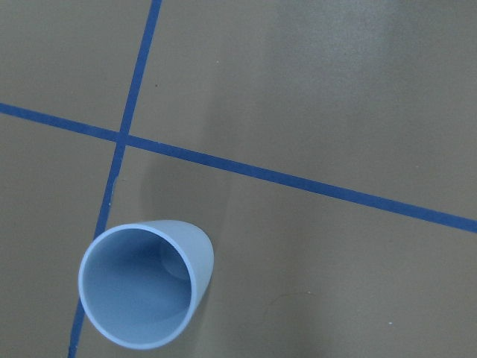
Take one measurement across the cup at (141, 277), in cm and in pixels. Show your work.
Real span ≈ 8.0 cm
Edges: (86, 250), (197, 305)
Span in pixels = √((197 - 86)² + (305 - 250)²) = 124 px
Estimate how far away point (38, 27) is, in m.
0.347
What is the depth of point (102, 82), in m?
0.336
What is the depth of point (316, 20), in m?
0.306
